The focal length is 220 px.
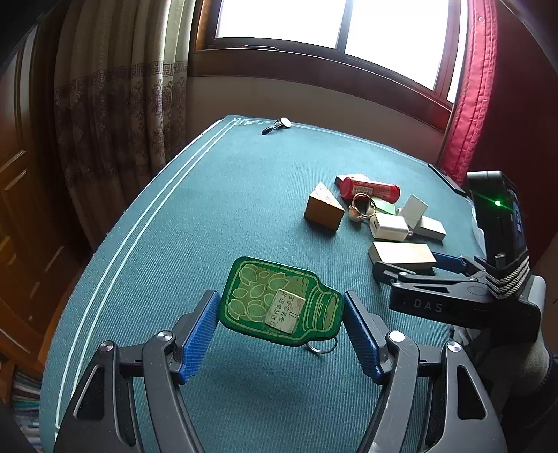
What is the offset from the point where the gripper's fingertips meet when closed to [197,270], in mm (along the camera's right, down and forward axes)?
(-70, -5, 45)

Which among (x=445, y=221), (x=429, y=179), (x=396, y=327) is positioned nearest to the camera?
(x=396, y=327)

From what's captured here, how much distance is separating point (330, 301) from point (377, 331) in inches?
1.20

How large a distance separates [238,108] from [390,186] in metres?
0.645

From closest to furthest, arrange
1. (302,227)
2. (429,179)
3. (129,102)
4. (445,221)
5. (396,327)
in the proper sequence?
1. (396,327)
2. (302,227)
3. (445,221)
4. (429,179)
5. (129,102)

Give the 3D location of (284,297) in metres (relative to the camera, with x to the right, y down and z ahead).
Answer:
(0.002, 0.030, 0.103)

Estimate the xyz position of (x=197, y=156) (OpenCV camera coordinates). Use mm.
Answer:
(-139, -134, 328)

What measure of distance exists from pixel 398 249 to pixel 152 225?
268 millimetres

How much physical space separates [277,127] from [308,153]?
139 millimetres

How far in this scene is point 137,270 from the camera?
0.162m

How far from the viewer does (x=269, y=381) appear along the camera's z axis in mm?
120

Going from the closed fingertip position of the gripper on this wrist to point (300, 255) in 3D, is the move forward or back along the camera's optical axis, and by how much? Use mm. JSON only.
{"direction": "forward", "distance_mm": 74}

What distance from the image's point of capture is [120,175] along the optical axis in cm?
67.9

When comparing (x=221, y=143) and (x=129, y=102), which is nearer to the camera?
(x=221, y=143)

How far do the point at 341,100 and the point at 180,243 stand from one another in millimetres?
731

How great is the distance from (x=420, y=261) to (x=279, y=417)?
20.3 cm

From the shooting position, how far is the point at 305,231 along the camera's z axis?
0.753 ft

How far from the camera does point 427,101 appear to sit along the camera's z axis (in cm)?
56.7

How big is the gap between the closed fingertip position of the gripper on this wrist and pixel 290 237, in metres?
0.096

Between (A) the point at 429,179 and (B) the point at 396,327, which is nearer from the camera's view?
(B) the point at 396,327

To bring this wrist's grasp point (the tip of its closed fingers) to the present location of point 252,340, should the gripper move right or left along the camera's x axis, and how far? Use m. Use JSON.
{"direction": "left", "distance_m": 0.019}

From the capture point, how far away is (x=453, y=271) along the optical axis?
0.608 feet

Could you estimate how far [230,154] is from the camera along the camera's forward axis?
0.348m

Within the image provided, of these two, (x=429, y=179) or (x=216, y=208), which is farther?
(x=429, y=179)

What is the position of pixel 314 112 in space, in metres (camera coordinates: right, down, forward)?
(0.124, -0.444, 0.672)

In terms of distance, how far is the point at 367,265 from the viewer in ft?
0.683

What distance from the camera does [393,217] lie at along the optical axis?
23.8 centimetres
